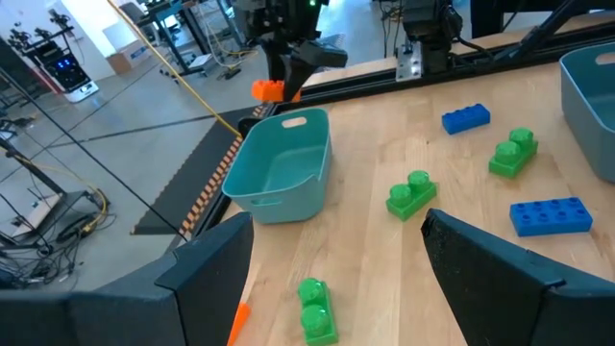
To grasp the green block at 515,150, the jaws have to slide right.
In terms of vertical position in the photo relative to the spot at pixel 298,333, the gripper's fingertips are further up.
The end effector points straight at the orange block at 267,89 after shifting 7 cm left and 2 cm up.
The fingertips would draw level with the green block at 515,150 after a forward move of 28 cm.
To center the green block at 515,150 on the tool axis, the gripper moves 25 cm right and 5 cm down.
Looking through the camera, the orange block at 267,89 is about 44 cm away.
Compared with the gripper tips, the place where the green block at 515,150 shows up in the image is higher.
